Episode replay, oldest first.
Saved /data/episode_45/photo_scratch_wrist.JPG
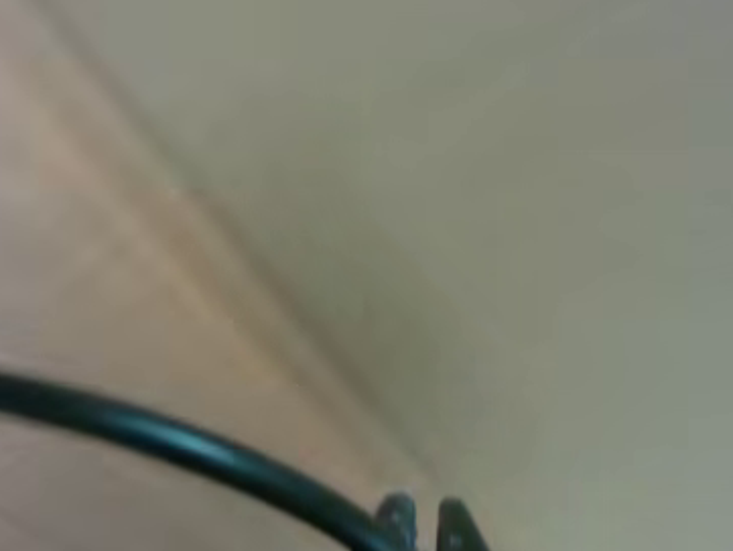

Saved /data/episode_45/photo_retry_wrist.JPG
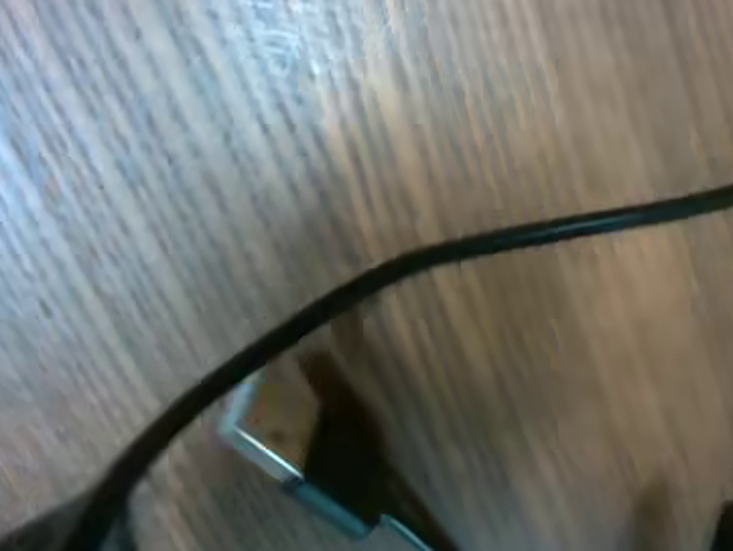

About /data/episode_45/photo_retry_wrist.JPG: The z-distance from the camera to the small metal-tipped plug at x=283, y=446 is 9.5 centimetres.
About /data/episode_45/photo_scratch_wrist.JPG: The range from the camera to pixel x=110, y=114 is 24.0 centimetres.
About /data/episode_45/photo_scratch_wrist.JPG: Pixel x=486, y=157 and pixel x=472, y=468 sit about 16.1 centimetres from each other.
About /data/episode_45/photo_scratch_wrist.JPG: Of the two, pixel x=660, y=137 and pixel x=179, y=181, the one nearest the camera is pixel x=660, y=137.
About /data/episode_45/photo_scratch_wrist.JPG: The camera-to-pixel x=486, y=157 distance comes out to 19.0 centimetres.
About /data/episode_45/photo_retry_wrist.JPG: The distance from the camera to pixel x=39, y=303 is 10.6 centimetres.
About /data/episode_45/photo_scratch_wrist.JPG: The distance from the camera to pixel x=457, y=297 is 23.0 centimetres.
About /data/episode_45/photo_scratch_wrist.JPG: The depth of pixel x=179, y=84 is 21.9 centimetres.
